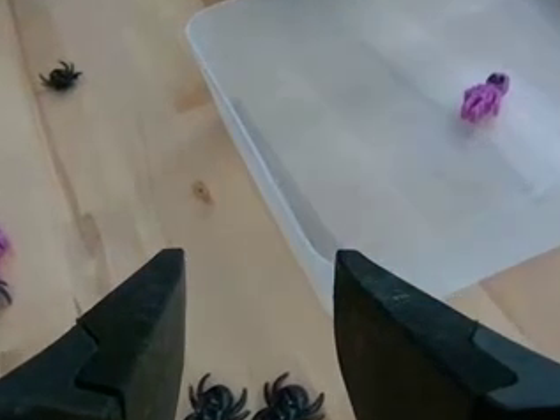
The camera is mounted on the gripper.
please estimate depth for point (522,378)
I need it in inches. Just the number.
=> 2.6
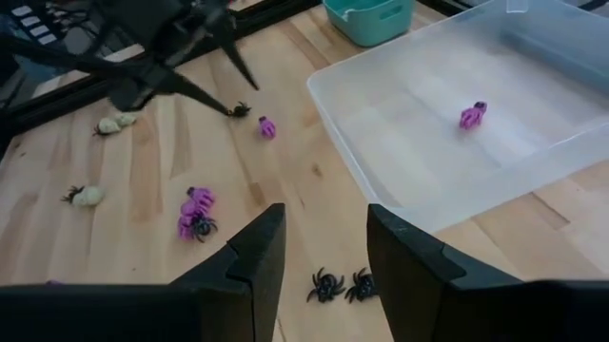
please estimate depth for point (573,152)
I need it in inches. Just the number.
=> 9.0
